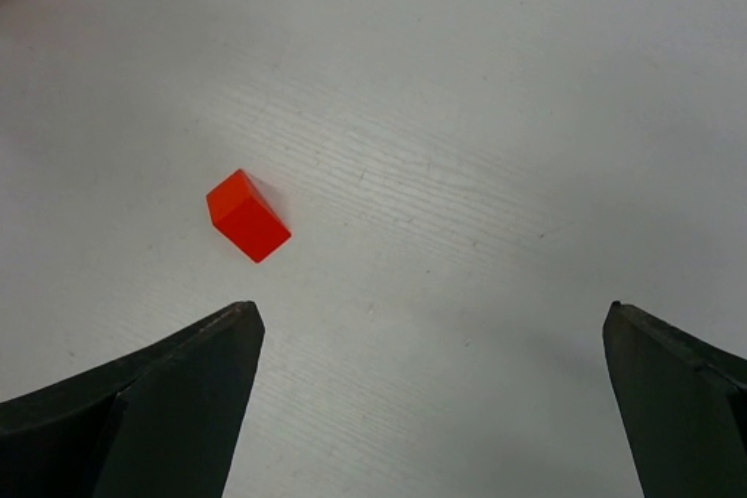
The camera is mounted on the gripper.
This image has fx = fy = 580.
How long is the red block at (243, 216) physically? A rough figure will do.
2 inches
